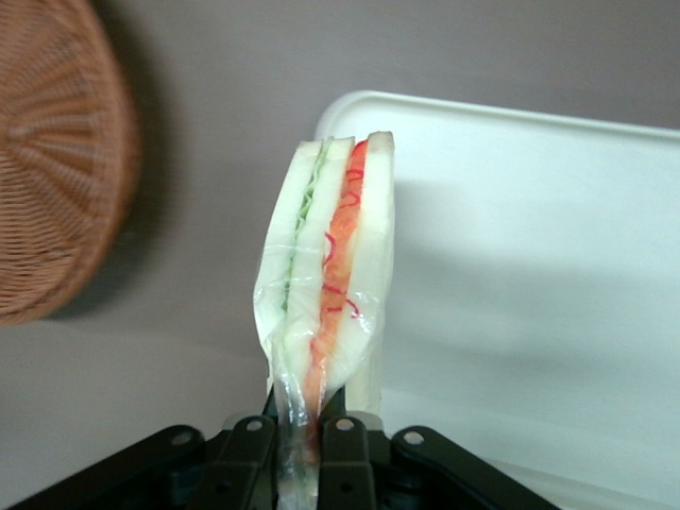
Which is further into the scene, the spot at pixel column 529, row 251 or the sandwich at column 324, row 287?
(A) the sandwich at column 324, row 287
(B) the spot at pixel column 529, row 251
Answer: B
Camera-to-spot at pixel column 213, row 85 range?
(A) 16.2 cm
(B) 29.6 cm
(C) 54.0 cm
Answer: B
If I'm looking through this camera, how far away is the spot at pixel column 324, row 69?
(A) 28.0 cm
(B) 19.2 cm
Answer: A
So how far is the sandwich at column 324, row 287 from the spot at pixel column 213, row 85?
(A) 22.5 cm
(B) 36.6 cm
(C) 59.6 cm
Answer: A
Give the depth of the spot at pixel column 50, row 21 relative to the camera.
(A) 29.3 cm
(B) 63.2 cm
Answer: A
Distance from the spot at pixel column 188, row 46 to the spot at pixel column 267, row 334?
(A) 25.3 cm
(B) 45.2 cm
(C) 14.2 cm
(D) 7.9 cm
Answer: A
